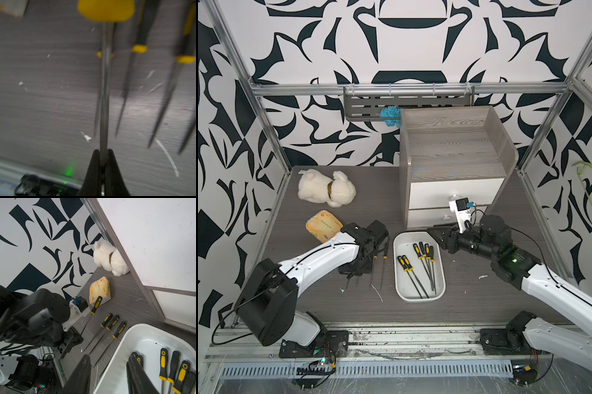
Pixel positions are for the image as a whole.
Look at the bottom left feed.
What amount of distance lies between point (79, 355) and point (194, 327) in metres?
0.393

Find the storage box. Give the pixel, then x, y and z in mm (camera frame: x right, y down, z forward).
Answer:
(146, 339), at (135, 112, 290)

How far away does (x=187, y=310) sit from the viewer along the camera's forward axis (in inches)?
7.22

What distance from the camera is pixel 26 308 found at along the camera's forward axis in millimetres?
185

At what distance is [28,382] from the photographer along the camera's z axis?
39.3cm

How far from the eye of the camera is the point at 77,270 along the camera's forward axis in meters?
0.755

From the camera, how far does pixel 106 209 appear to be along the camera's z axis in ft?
0.391

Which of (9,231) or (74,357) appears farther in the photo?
(9,231)

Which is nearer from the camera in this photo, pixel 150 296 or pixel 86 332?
pixel 150 296

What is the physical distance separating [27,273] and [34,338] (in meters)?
0.493

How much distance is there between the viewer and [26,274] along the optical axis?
24.39 inches

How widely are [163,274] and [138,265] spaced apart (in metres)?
0.036

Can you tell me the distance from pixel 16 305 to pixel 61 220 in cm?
59.6

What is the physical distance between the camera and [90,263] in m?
0.791

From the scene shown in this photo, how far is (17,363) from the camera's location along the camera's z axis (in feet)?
1.250

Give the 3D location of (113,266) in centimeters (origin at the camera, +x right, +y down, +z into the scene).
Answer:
(7.2, -12.8, 50.6)

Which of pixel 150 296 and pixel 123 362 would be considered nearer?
pixel 150 296

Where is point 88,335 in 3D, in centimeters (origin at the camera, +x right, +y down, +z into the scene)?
(-3.9, 15.6, 47.3)
